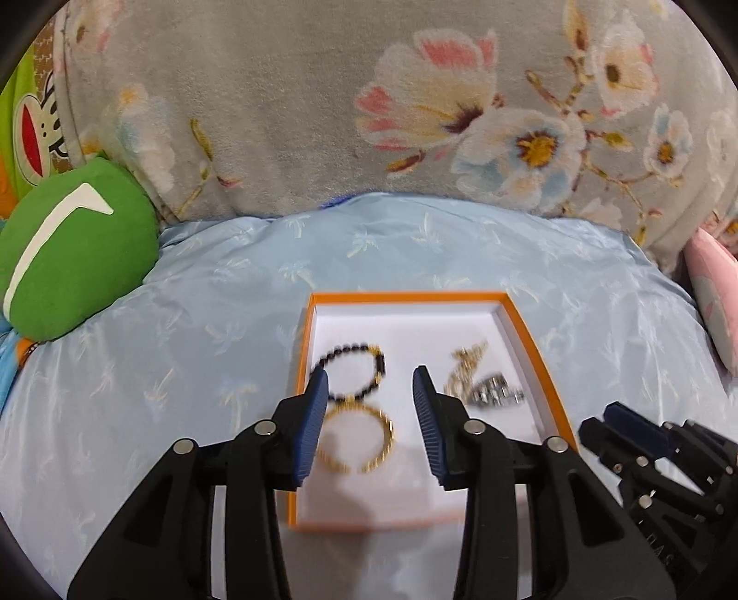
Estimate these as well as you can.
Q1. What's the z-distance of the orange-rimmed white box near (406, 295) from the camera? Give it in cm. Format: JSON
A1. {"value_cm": 28.1}

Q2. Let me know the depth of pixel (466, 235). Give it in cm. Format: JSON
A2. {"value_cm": 35.2}

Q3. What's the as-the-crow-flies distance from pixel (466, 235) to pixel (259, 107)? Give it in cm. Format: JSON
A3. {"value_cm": 31.9}

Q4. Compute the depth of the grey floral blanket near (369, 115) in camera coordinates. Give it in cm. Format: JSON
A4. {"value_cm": 30.7}

